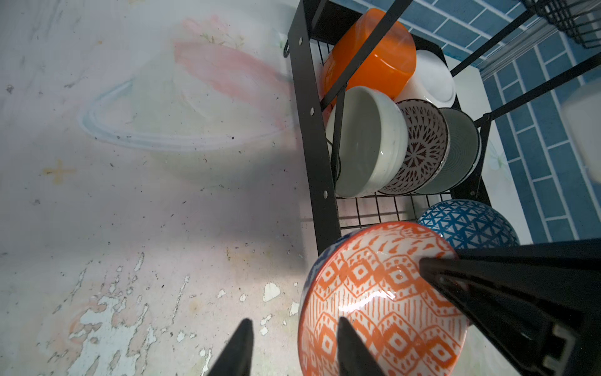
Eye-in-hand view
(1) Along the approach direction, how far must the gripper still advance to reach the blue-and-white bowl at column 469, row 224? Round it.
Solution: 0.16 m.
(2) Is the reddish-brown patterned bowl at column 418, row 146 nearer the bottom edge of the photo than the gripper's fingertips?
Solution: No.
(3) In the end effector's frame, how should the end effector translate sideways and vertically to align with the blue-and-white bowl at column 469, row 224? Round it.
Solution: Right: 0.22 m, down: 0.06 m.
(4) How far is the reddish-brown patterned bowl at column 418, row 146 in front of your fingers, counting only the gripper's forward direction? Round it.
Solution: 0.19 m.
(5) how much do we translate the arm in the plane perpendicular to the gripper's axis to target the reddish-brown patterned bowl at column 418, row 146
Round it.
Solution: Right: 0.15 m, up: 0.03 m.
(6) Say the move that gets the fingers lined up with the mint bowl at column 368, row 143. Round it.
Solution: Right: 0.07 m, up: 0.04 m.
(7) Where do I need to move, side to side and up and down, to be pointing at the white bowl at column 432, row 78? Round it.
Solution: Right: 0.21 m, up: 0.10 m.
